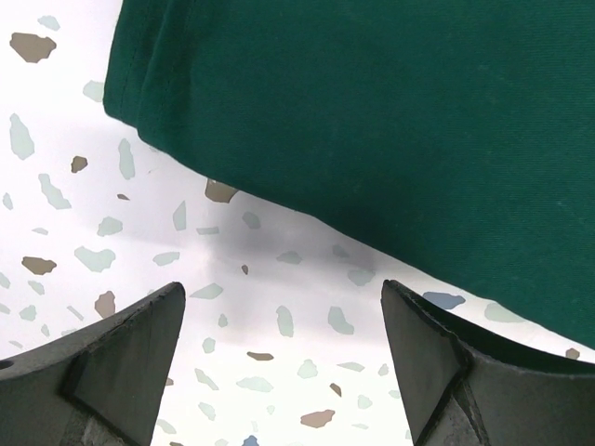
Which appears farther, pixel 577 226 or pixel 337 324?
pixel 337 324

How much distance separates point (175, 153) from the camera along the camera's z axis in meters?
0.15

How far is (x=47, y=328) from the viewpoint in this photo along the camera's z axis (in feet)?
0.68

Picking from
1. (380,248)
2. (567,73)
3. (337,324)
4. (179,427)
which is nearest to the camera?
(567,73)

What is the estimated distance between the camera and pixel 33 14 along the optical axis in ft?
0.45

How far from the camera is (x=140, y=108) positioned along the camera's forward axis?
14.3 centimetres

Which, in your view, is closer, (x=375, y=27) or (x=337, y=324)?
(x=375, y=27)

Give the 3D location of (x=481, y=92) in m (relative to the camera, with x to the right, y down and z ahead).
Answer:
(0.062, -0.046, 0.125)

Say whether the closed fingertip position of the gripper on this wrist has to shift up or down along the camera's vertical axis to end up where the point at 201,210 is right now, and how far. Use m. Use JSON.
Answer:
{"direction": "up", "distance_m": 0.031}

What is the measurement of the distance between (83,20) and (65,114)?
0.04m

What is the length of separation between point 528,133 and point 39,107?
19.5 centimetres

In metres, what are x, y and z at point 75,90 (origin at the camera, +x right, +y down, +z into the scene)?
(-0.093, -0.056, 0.147)

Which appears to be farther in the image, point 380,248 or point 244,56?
point 380,248

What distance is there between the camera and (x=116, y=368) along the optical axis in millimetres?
91

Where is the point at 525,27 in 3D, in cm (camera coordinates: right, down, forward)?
(7.2, -6.4, 11.5)

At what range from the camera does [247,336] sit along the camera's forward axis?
189mm

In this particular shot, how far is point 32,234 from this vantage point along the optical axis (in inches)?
7.10

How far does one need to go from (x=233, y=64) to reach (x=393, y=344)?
118 millimetres

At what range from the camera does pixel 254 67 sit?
0.13m

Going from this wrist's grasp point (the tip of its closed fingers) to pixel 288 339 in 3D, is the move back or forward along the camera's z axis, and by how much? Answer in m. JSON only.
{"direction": "forward", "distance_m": 0.037}

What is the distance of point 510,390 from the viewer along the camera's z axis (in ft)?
0.20

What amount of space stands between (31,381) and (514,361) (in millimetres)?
88

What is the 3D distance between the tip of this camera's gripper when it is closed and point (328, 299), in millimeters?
33

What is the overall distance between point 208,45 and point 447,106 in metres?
0.09

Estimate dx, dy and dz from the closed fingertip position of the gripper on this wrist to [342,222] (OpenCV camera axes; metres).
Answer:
(0.025, -0.026, 0.004)

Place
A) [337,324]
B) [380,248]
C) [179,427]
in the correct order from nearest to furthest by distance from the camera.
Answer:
[380,248], [337,324], [179,427]
